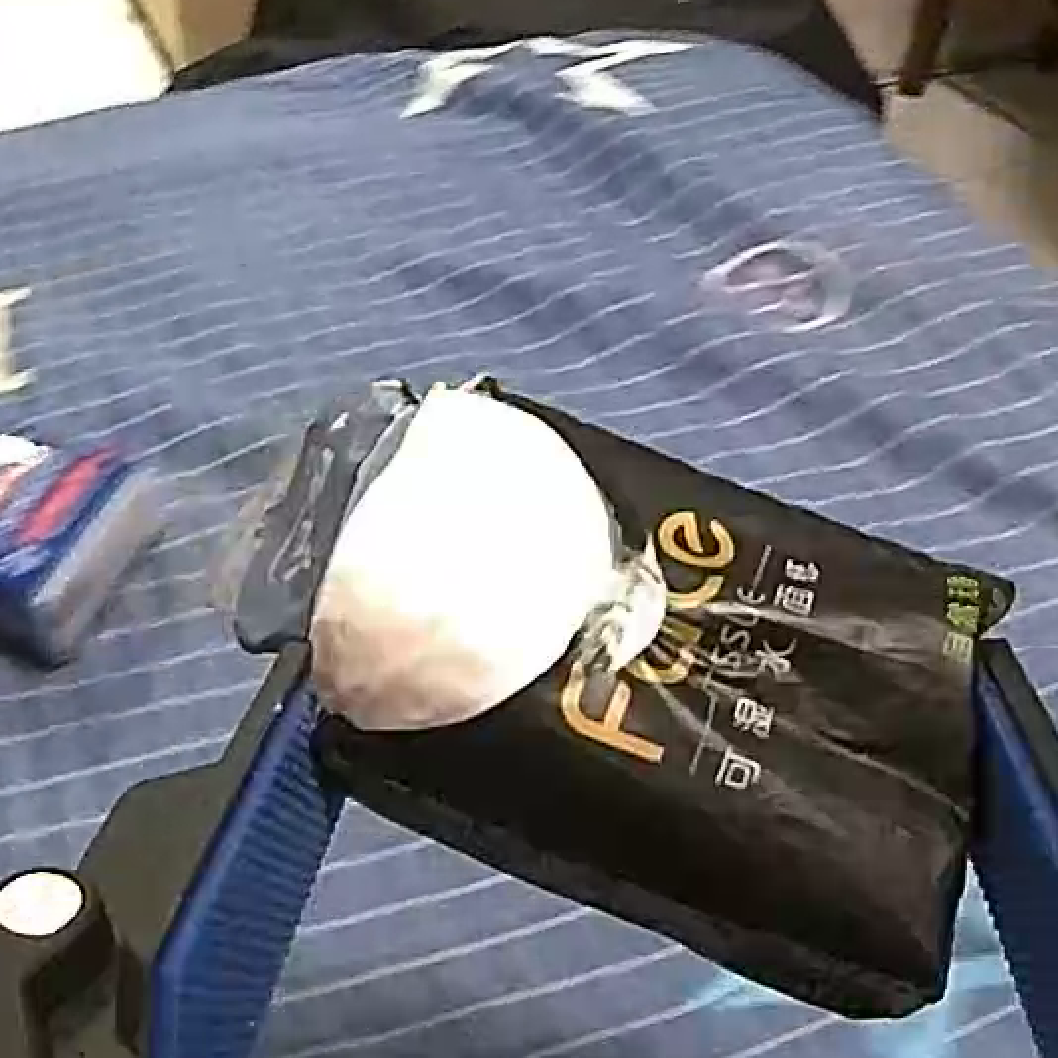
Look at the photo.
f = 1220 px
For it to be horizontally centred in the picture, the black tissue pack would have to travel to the left.
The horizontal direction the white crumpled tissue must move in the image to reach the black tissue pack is right.
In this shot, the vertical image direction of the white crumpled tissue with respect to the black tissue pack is up.
